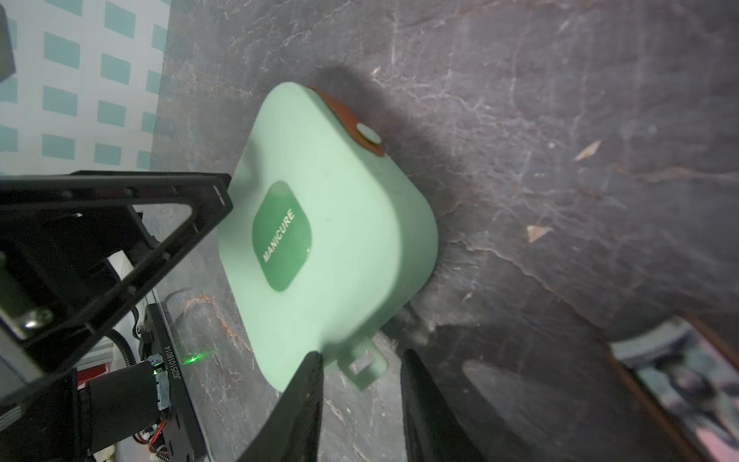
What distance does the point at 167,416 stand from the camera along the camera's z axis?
0.268 meters

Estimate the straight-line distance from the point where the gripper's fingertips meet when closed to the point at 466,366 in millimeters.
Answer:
36

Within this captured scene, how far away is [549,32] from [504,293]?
0.076m

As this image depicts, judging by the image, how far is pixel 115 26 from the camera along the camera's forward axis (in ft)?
1.166

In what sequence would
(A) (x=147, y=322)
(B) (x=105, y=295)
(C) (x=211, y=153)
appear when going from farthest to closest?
(A) (x=147, y=322) → (C) (x=211, y=153) → (B) (x=105, y=295)

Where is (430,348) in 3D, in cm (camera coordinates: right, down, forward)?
(2.6, 4.4, 10.0)

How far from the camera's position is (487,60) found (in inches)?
3.50

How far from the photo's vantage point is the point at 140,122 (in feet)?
1.374

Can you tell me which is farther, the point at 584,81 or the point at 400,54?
the point at 400,54

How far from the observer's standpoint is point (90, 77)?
1.198 ft

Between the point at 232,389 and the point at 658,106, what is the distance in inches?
10.63

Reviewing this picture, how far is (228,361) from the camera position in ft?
0.688

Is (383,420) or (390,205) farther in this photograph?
(383,420)

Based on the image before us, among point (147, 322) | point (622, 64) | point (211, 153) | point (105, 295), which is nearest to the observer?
point (622, 64)

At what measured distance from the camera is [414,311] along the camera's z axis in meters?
0.104

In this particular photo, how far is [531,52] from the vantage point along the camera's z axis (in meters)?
0.081

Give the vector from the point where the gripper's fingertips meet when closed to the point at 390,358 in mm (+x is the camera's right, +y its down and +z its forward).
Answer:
(11, 3, 16)

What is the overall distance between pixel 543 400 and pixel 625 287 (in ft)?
0.126

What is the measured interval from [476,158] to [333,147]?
0.052m

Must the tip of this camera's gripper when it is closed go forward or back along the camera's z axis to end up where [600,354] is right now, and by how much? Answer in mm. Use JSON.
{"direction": "back", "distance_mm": 25}

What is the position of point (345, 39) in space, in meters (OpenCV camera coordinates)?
(-0.009, -0.087, 0.130)

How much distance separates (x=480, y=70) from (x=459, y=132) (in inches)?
0.79

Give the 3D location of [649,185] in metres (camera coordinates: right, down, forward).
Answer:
(0.072, -0.009, 0.065)

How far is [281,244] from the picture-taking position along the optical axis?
116mm

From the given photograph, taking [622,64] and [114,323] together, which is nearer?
[622,64]

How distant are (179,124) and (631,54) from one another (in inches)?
14.28

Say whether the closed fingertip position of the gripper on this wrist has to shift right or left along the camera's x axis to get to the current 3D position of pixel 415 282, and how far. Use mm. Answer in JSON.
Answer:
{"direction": "right", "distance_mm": 18}
